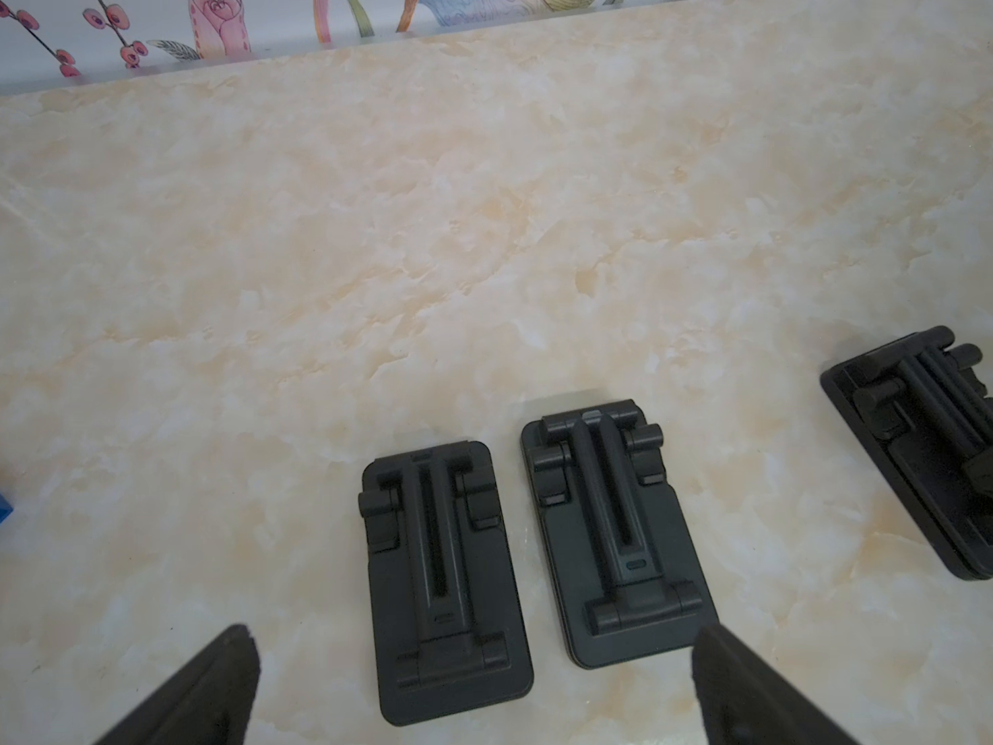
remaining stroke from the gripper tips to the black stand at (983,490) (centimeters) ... 10.5
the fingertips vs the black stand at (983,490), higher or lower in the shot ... lower
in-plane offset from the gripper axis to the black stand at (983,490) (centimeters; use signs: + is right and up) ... (+23.4, -4.3)
